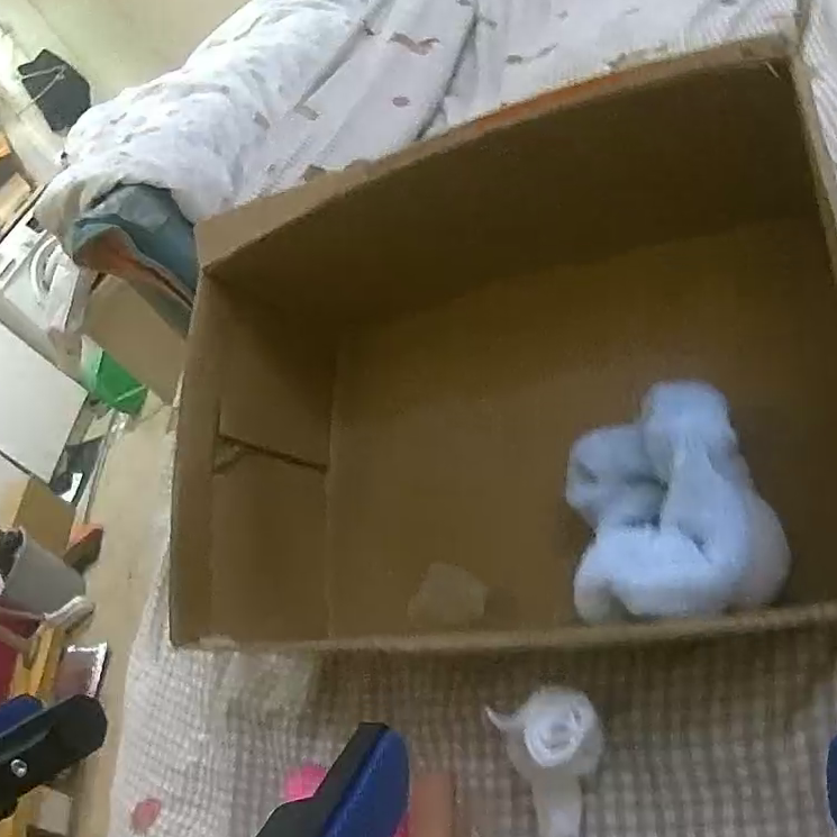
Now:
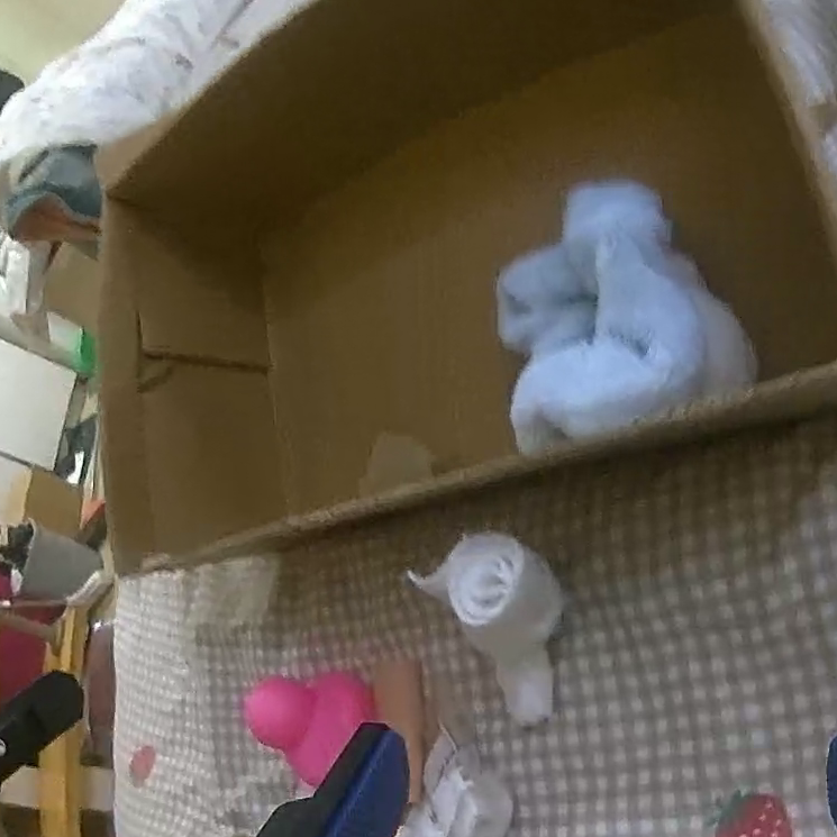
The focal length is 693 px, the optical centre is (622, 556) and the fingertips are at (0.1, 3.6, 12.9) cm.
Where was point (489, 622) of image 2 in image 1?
[555, 764]
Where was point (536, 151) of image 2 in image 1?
[617, 321]
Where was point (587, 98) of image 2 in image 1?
[669, 281]
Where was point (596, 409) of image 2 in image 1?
[657, 592]
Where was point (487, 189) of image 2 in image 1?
[566, 347]
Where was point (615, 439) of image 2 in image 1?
[671, 625]
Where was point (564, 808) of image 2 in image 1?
out of view
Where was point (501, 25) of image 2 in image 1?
[606, 201]
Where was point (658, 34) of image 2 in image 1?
[741, 231]
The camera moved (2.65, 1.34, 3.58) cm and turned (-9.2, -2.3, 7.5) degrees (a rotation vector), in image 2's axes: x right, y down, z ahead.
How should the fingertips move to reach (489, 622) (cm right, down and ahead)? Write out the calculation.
Match in image 1: (555, 764)
Lens distortion: small
With the camera's turn undone = (555, 764) rotated by (9.2, 2.3, -7.5) degrees = (604, 652)
Disparity in x = 604 - 489 = 115 px
Pixels from centre = 604 - 622 = -18 px
Depth = (focal length × move right - pixels from centre × move ahead) / disparity = (693 × 2.65 - (-18) × 3.58) / 115 = (1836.45 - (-64.44)) / 115 = 1900.89 / 115 = 16.5 cm
Right of the camera = (x - centre x) × depth / focal length = (489 - 622) × 16.5 / 693 = -3.2 cm
Down from the camera = (y - centre y) × depth / focal length = (622 - 556) × 16.5 / 693 = 1.6 cm
From the fingertips = (right, down, depth) - fingertips = (-3.2, 1.6, 16.5) - (0.1, 3.6, 12.9) = (-3.3, -2.0, 3.6) cm
Between the fingers? no
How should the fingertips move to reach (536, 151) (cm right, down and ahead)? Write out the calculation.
Match in image 1: (617, 321)
Lens distortion: too large to triangulate
Depth by eye ≈ 24.9 cm
Right of the camera ≈ -3.6 cm
Down from the camera ≈ -16.7 cm
From the fingertips = (right, down, depth) - fingertips = (-3.6, -16.7, 24.9) - (0.1, 3.6, 12.9) = (-3.7, -20.3, 12.0) cm
Between the fingers? no
